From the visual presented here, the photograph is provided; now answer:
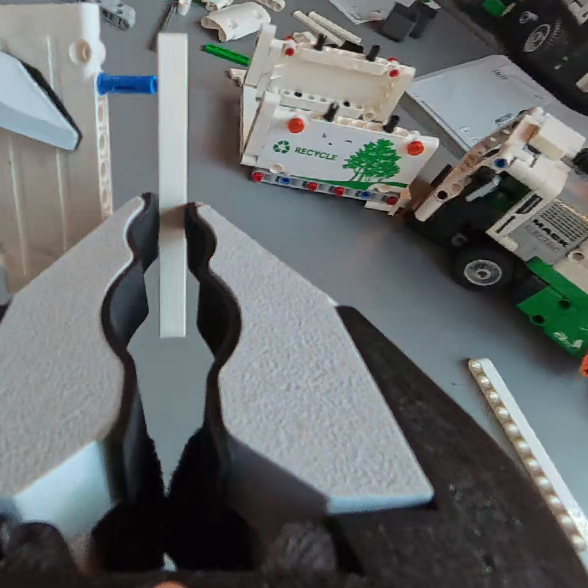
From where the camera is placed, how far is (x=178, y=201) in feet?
0.465

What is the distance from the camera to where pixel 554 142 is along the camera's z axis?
28.4 centimetres

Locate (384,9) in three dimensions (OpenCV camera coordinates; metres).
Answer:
(0.077, -0.265, 0.495)

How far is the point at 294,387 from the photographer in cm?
8.2

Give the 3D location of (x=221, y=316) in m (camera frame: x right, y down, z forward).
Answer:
(-0.015, 0.004, 0.100)

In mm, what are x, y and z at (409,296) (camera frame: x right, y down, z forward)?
(57, 0, 302)

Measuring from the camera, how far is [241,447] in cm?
7.2

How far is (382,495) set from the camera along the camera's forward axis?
7.0 centimetres

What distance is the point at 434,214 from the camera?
30.7 centimetres

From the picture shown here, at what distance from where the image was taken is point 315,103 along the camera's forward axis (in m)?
0.332

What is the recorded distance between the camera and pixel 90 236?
0.107 meters

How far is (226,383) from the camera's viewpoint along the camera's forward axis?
3.14 inches
